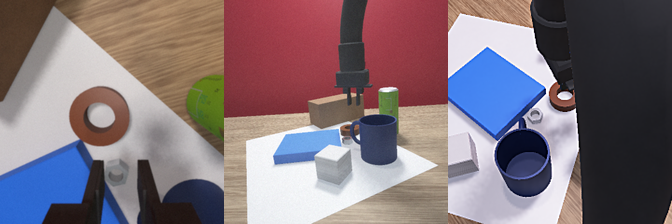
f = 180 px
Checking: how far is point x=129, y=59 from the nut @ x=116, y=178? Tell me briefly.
The segment joining point x=129, y=59 and the nut @ x=116, y=178 has a length of 13.4 cm.
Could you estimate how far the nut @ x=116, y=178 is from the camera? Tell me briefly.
The distance between the lens and the nut @ x=116, y=178 is 20.6 cm.
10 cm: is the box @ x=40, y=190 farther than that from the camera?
yep
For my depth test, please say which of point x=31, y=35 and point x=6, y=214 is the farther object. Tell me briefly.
Between point x=31, y=35 and point x=6, y=214, the object deeper in the scene is point x=6, y=214.
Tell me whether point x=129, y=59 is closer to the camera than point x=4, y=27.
nope
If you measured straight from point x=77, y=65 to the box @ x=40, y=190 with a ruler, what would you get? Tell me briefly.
Straight-line distance, point x=77, y=65 to the box @ x=40, y=190: 14.2 cm.
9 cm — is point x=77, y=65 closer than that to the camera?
nope
